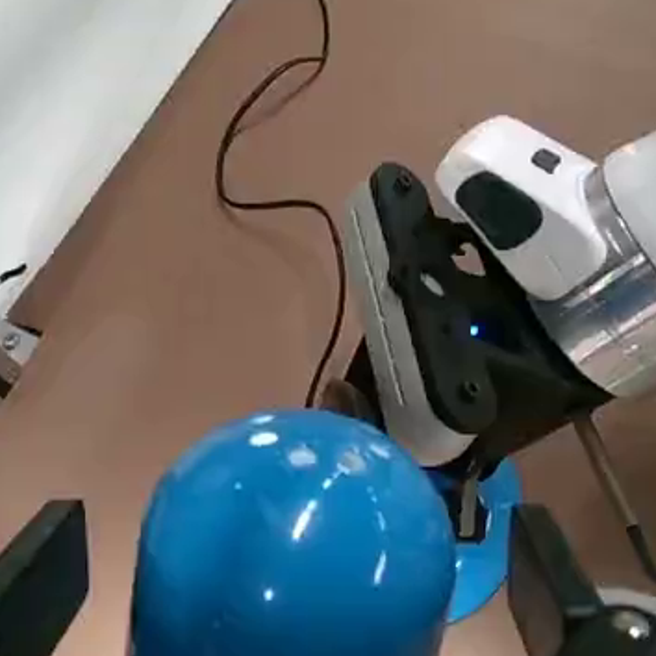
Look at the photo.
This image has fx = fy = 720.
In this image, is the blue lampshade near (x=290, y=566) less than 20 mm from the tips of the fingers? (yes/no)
No.
